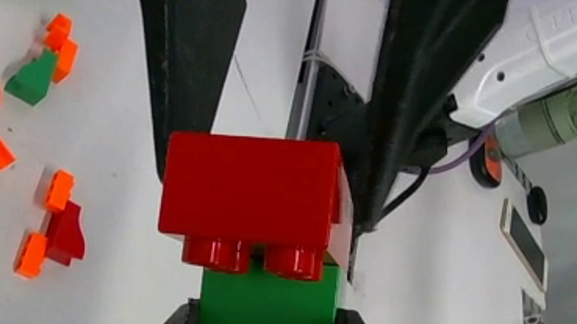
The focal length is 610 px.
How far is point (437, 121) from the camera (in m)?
0.483
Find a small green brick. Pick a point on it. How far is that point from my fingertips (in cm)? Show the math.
Where the fingertips would meet: pixel (270, 319), depth ≈ 14.9 cm
Small green brick: pixel (266, 312), depth ≈ 13.1 cm
Ahead = object depth - fingertip depth = 13.1 - 14.9 = -1.8 cm
Right of the fingertips ≈ 0.0 cm
Down from the fingertips ≈ -0.4 cm
Distance = sqrt(ahead^2 + right^2 + down^2) = sqrt((-1.8)^2 + 0.0^2 + (-0.4)^2) = 1.8 cm
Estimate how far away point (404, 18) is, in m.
0.122
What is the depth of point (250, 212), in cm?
10.8
